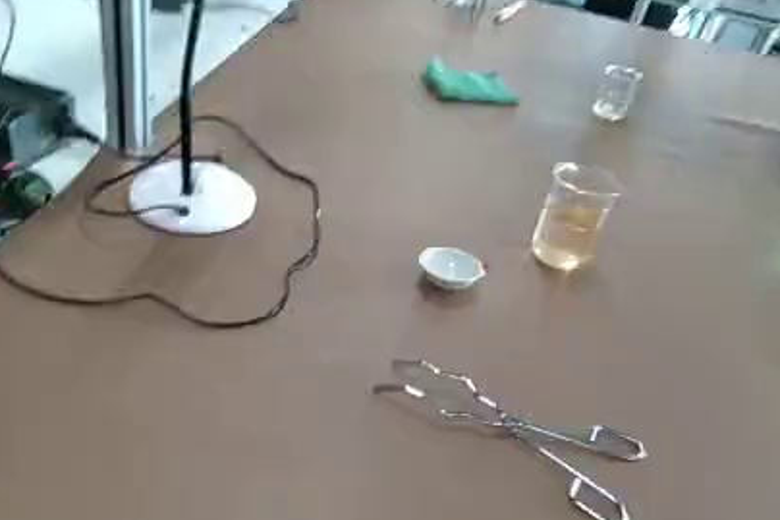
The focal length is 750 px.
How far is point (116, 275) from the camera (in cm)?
72.1
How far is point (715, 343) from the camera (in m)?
0.789
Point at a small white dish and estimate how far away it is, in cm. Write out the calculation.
Pixel: (450, 267)
Opposite edges: (423, 269), (485, 269)
Span in the image = 485 - 423 = 62 px
True span ≈ 6.7 cm
Distance = focal length × true span / span in the image = 750 × 6.7 / 62 = 81.0 cm
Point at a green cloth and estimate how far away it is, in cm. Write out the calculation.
Pixel: (450, 84)
Opposite edges: (423, 74), (518, 100)
Span in the image = √((518 - 423)² + (100 - 74)²) = 98 px
True span ≈ 16.3 cm
Distance = focal length × true span / span in the image = 750 × 16.3 / 98 = 124.7 cm
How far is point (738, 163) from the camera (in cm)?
118.9
